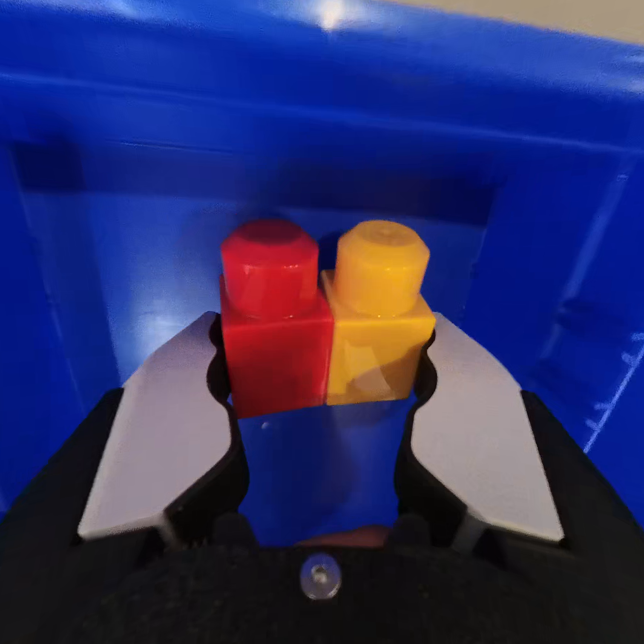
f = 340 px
(1) What depth does the camera see the red block seen at [276, 340] at?
Solution: It's roughly 0.097 meters from the lens.
(2) is pixel [80, 16] behind the yellow block seen at [378, 336] depth-wise
(yes/no)
Solution: No.
(3) The red block seen at [276, 340] is how far from the yellow block seen at [378, 336]?
Solution: Looks like 0.030 meters.
(4) How far into the scene is pixel [547, 314], counting from the camera?
Solution: About 0.121 meters.
(5) Distance from camera to pixel [386, 288] minus distance to pixel [215, 455]: what is it?
Solution: Something like 0.025 meters.
(6) whether pixel [457, 490] is farther from the viewer than pixel [531, 191]
(yes/no)
Solution: No.
(7) Depth to pixel [611, 423], please.
Solution: I'd say 0.100 meters.
(8) Estimate the real-world distance between pixel [547, 314] and pixel [611, 423].
Solution: Around 0.039 meters.
